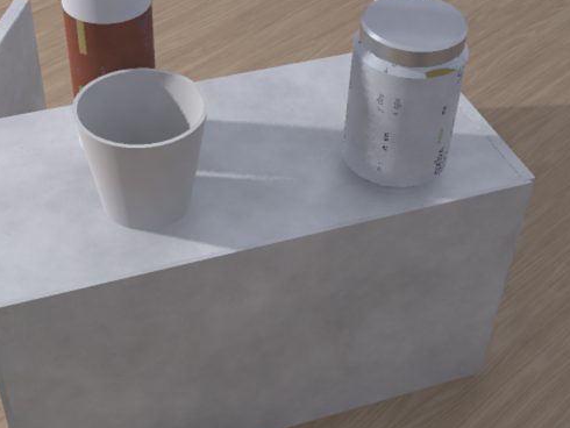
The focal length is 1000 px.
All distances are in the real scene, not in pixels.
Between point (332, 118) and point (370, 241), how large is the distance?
0.12 m

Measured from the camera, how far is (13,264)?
64.9 cm

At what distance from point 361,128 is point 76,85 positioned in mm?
202

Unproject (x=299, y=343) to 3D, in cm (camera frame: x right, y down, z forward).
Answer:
(1.1, 9.9, 75.7)

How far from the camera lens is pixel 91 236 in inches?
26.45

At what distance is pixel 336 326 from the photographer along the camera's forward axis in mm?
760

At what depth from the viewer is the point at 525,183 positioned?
73.4 centimetres

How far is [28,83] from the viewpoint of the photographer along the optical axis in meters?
0.92

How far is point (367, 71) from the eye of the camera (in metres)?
0.67

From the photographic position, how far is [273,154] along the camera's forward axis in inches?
29.41

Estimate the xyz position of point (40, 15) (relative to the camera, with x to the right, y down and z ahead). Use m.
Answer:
(-0.316, -0.256, 1.294)

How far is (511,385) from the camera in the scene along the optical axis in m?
0.87

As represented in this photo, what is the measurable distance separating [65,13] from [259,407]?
13.33 inches

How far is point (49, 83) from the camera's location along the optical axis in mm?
1183

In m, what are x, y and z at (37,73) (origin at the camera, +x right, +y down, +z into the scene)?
(-0.233, -0.132, 0.943)
